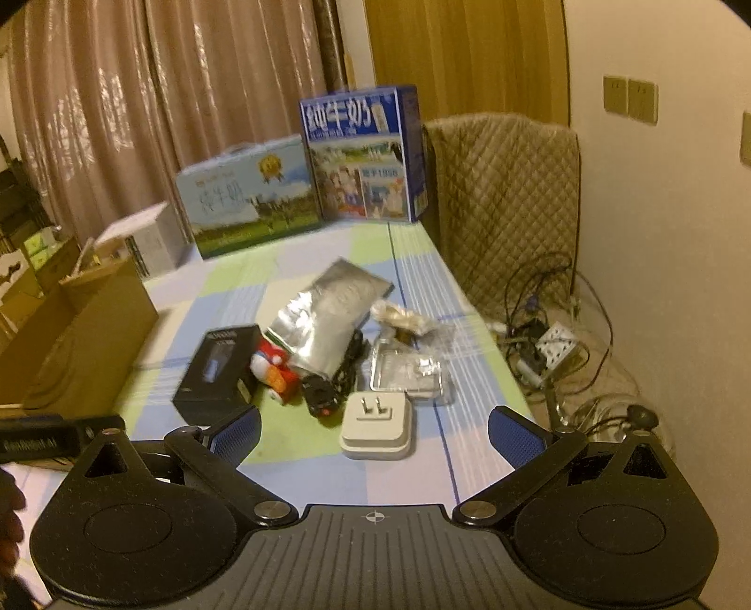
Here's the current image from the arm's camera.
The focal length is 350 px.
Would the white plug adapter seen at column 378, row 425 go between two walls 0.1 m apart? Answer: yes
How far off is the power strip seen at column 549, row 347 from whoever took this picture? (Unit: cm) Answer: Its depth is about 70.8 cm.
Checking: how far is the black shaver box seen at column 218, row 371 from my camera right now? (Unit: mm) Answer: Estimated at 362 mm.
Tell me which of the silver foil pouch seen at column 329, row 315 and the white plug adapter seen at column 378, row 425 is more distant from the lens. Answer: I think the silver foil pouch.
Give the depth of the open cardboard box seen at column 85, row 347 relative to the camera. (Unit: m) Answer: I'd estimate 0.346 m.
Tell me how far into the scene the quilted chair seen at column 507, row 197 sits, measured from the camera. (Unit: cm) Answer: Roughly 75.5 cm.
